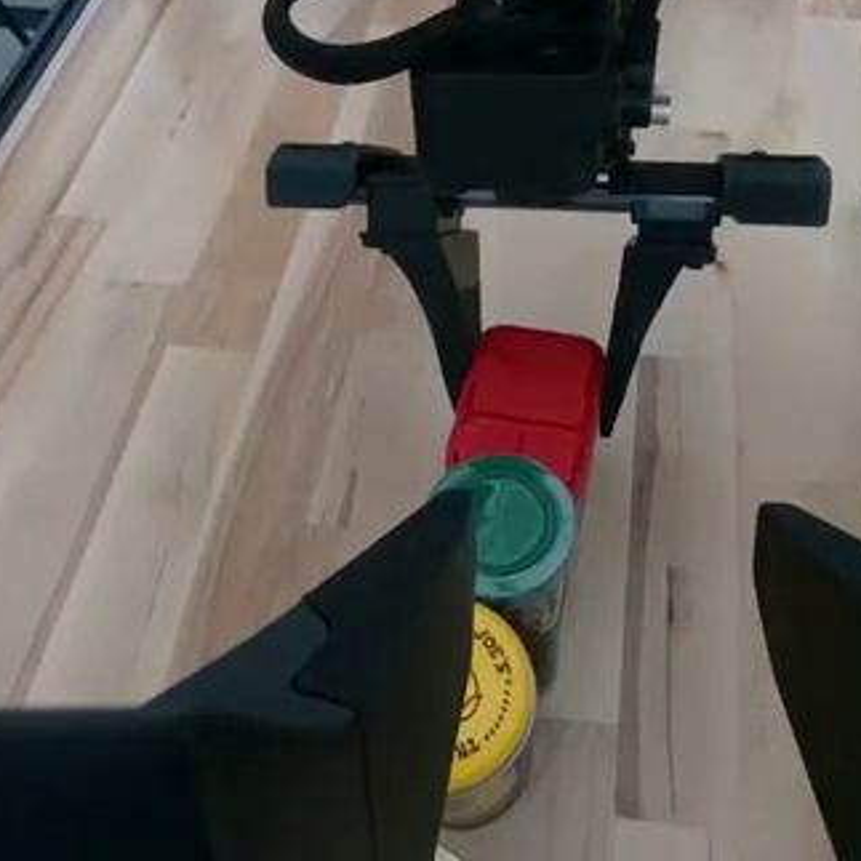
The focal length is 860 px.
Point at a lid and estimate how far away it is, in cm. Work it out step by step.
Location: (497, 713)
Edge pixels: (486, 779), (509, 627)
Apparent size = sqrt((509 - 486)**2 + (779 - 627)**2) = 154 px
Actual size ~ 3.7 cm
Depth = focal length * actual size / apparent size = 860 * 3.7 / 154 = 20.7 cm
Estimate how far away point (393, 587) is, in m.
0.077
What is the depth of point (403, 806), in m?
0.071
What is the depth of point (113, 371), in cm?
40.0
